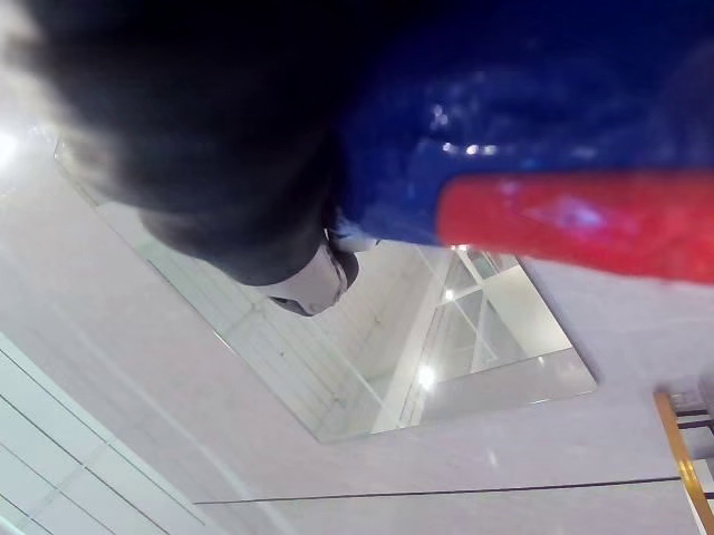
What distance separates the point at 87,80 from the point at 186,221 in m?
0.025

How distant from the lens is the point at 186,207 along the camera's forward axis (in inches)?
2.44

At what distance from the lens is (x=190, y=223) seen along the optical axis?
0.216 feet

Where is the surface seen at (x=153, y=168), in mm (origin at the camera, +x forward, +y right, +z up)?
(56, -33, 19)

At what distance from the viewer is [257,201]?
6.1 cm

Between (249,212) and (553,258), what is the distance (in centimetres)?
5.7

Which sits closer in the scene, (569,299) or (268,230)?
(268,230)

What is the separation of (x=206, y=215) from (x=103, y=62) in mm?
26

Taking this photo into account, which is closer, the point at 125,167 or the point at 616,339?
the point at 125,167

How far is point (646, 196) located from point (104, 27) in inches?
2.81

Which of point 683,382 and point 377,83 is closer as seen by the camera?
point 377,83

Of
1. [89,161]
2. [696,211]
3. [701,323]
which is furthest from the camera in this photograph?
[701,323]

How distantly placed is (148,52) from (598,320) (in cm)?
47.3

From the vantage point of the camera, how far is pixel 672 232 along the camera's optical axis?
0.145ft

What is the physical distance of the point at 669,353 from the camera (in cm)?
37.4

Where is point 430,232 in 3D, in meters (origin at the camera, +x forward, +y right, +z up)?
(0.069, 0.017, 0.010)

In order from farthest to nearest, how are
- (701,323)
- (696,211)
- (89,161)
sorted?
(701,323) > (89,161) > (696,211)

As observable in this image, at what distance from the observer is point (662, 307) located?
355mm

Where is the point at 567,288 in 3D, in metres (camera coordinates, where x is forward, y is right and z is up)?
(0.384, 0.251, -0.010)

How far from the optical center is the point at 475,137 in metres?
0.052

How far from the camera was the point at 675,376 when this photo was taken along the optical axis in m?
0.383

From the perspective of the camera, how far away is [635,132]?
4.1 centimetres

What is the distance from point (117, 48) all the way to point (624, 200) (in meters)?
0.069
